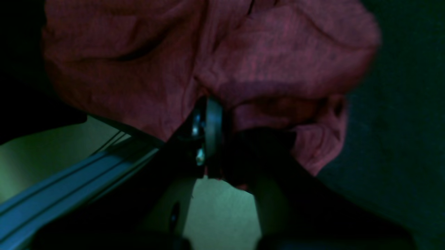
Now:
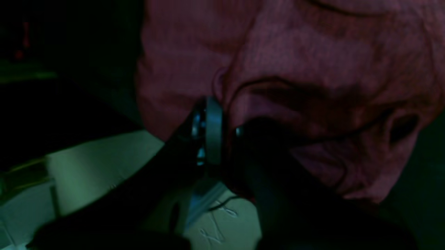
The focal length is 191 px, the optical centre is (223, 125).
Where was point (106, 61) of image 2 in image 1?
[15, 34]
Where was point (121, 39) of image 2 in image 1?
[28, 10]
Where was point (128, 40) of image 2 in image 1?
[36, 11]
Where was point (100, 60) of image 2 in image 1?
[7, 34]
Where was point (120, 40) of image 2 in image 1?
[27, 11]
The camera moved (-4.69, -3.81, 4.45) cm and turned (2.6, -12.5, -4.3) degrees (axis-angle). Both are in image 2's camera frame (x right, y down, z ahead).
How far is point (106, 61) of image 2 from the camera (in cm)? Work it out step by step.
Match in image 1: (15, 34)
Lens distortion: too large to triangulate
Depth ≈ 26.3 cm
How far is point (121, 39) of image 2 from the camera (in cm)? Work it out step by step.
Match in image 1: (28, 10)
Lens distortion: too large to triangulate
Depth ≈ 23.6 cm
